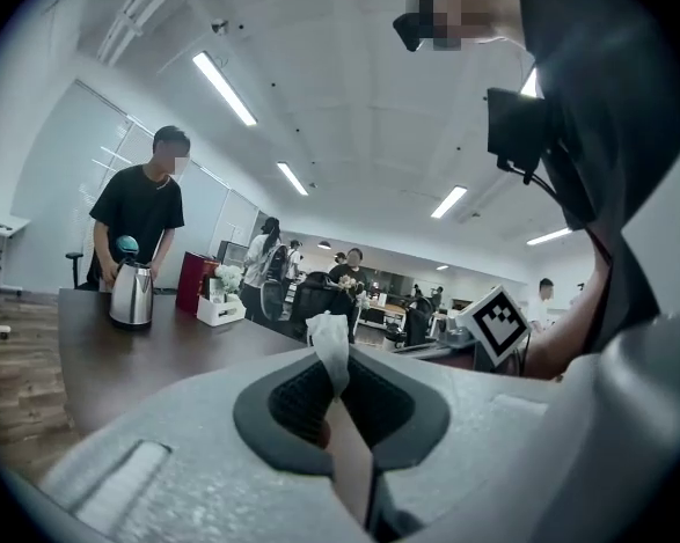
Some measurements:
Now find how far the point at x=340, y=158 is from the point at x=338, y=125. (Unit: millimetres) 931 millimetres
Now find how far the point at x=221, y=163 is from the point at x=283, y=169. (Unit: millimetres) 1273 millimetres
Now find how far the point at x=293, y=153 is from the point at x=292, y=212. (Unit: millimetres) 2019 millimetres
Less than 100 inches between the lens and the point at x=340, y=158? no
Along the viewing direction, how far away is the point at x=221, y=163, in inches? 105.1 inches
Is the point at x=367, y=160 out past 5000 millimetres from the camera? no
